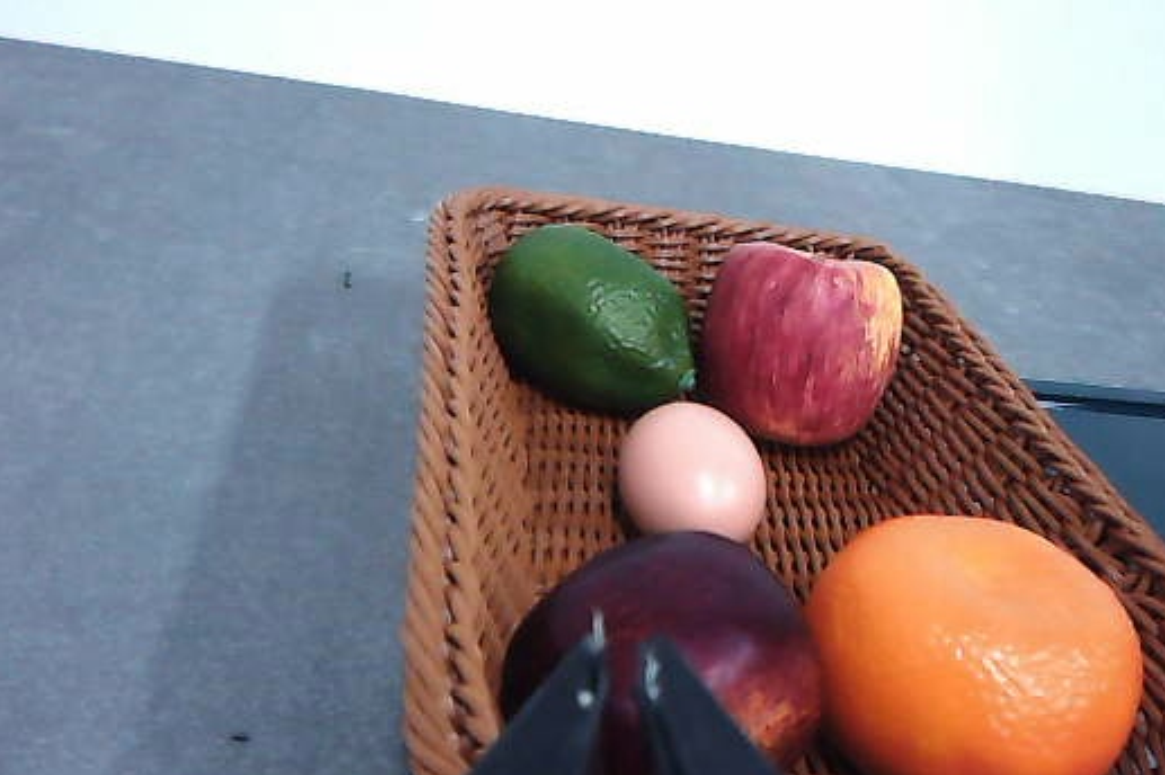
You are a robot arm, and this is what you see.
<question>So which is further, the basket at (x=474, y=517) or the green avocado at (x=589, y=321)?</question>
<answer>green avocado</answer>
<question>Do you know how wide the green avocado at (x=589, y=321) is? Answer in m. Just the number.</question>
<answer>0.059</answer>
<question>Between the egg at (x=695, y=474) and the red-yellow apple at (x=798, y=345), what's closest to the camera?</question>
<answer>egg</answer>
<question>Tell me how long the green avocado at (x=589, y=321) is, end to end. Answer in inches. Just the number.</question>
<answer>3.3</answer>
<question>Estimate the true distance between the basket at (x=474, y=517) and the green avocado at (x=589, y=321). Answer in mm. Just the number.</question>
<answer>133</answer>
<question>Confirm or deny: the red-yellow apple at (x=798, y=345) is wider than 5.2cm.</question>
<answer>Yes</answer>
